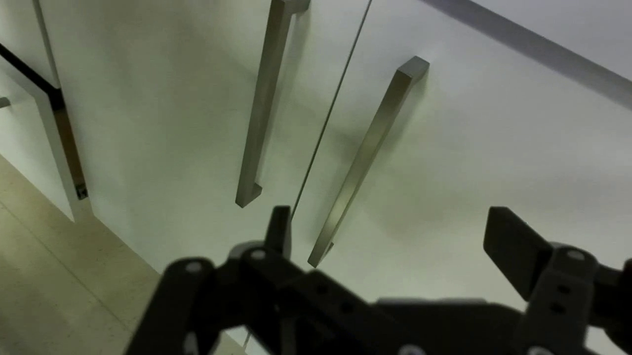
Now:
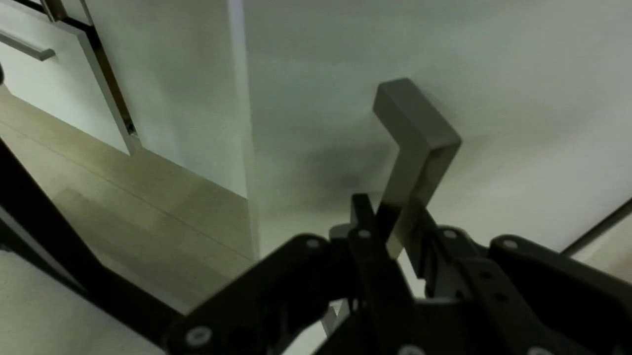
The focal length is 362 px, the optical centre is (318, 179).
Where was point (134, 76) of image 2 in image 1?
[96, 150]
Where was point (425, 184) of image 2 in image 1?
moved
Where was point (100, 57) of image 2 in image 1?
[63, 121]
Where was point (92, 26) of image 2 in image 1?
[58, 89]
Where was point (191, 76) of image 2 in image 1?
[159, 177]
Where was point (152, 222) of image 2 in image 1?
[78, 309]
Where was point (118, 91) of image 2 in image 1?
[77, 156]
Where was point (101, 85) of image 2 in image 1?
[56, 150]
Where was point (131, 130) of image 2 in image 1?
[84, 195]
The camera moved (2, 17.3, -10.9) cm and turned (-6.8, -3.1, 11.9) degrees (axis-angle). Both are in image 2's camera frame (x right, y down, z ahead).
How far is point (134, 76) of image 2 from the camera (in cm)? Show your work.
In image 1: (96, 150)
Lens distortion: small
Without the rotation = (96, 150) rotated by (6.8, 3.1, -11.9) degrees = (115, 152)
Shift in y = 152 - 76 = 76 px
Pixels from centre = 152 - 179 = -27 px
Depth = (focal length × move down - pixels from centre × move ahead) / shift = (362 × 17.3 - (-27) × (-10.9)) / 76 = (6262.6 - 294.3) / 76 = 5968.3 / 76 = 78.5 cm
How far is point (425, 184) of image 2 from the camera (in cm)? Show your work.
In image 1: it moved, so can't triangulate
Depth ≈ 13.5 cm
